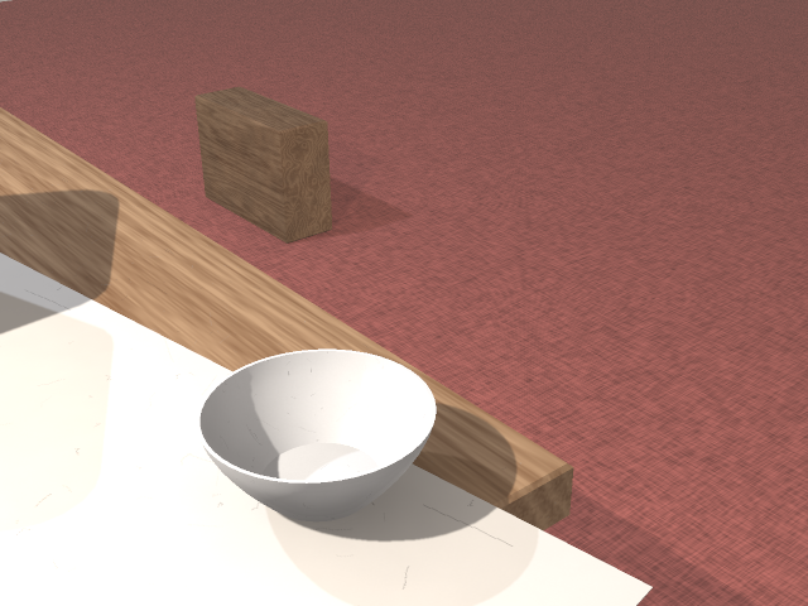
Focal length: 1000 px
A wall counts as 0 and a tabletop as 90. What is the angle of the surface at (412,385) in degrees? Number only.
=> 19
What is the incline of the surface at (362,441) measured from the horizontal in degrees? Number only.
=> 50
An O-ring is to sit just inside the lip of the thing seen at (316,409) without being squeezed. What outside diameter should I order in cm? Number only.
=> 9
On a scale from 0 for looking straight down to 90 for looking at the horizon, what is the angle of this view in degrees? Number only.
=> 63
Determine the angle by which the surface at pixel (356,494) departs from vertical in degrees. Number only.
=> 29
